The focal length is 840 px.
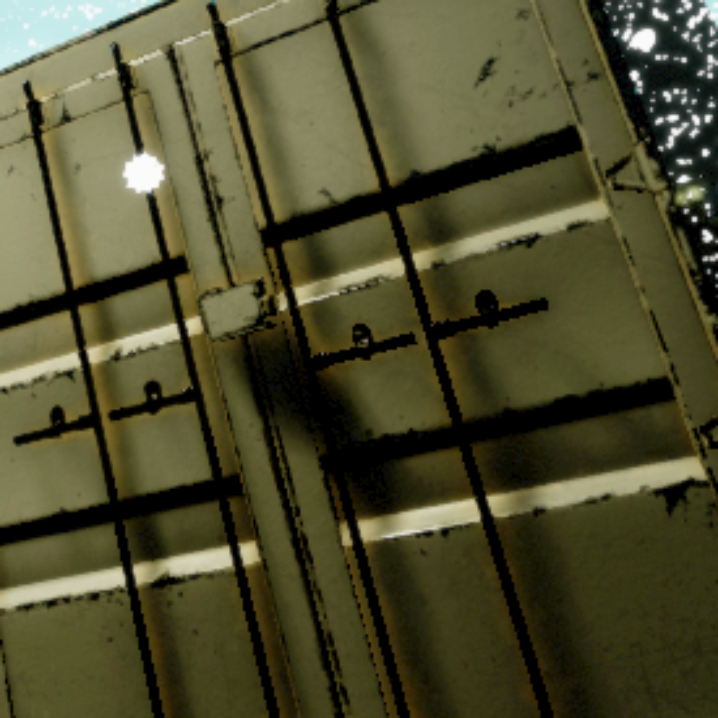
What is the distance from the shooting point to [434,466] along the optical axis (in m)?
2.59

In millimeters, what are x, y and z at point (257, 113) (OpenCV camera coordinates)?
(-327, -797, 2613)

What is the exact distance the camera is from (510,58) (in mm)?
2471

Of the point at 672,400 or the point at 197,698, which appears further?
the point at 197,698

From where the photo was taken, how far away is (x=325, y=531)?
8.57 ft

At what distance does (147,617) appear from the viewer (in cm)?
274

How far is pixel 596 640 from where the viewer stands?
250cm

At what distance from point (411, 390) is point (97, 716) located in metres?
1.45

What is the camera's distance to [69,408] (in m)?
2.77

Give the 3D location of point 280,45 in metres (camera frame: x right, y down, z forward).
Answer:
(-0.25, -1.02, 2.59)

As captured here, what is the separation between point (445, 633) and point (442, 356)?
762 millimetres

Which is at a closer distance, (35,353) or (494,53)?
(494,53)

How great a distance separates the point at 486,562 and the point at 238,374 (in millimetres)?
869

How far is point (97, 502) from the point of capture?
9.05ft

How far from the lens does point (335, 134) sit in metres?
2.57

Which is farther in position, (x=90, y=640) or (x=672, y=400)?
(x=90, y=640)

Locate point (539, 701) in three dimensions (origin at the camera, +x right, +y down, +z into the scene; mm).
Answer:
(430, 852, 2476)

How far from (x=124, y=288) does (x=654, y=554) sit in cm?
170

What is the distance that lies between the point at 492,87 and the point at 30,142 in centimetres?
159

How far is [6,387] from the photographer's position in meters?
2.81

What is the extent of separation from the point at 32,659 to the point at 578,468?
6.00ft
